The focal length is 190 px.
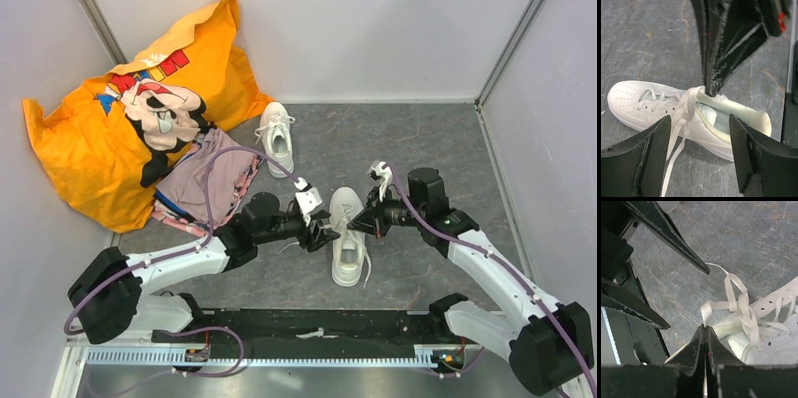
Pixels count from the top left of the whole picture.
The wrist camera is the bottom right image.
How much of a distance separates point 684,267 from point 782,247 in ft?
0.618

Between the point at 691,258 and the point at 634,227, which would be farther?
the point at 634,227

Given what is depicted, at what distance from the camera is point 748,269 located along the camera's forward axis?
1.037 ft

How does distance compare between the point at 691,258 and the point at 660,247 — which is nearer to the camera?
the point at 691,258

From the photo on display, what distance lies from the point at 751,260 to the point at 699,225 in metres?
0.147

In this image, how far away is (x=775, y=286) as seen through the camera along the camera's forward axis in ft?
0.940

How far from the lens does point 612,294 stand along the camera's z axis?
0.475 feet

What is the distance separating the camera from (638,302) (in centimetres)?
16.8

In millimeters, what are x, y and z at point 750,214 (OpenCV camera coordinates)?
(93, -155, 338)

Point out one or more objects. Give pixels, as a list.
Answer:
- lace (721, 305)

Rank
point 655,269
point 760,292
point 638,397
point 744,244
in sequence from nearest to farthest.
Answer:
point 638,397 < point 760,292 < point 744,244 < point 655,269

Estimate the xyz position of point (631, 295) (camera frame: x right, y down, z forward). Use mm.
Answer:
(-62, -3, 175)

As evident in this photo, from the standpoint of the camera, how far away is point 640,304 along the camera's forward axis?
6.57 inches

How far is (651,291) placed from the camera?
1.376 ft

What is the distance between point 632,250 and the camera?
0.610ft

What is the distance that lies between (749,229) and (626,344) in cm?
34.8

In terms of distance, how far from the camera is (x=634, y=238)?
494 millimetres

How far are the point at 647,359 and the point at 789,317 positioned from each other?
293 millimetres
